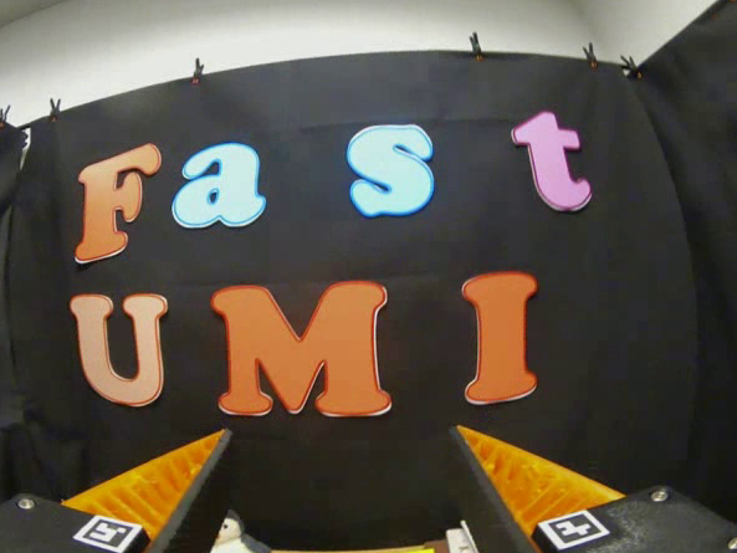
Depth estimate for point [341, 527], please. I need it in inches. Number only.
28.5
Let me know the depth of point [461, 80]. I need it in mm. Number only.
833
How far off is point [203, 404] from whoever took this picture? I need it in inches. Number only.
31.3
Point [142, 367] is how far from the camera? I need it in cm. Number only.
82.3
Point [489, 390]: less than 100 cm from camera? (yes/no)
yes
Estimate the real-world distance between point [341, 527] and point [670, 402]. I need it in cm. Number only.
79.3
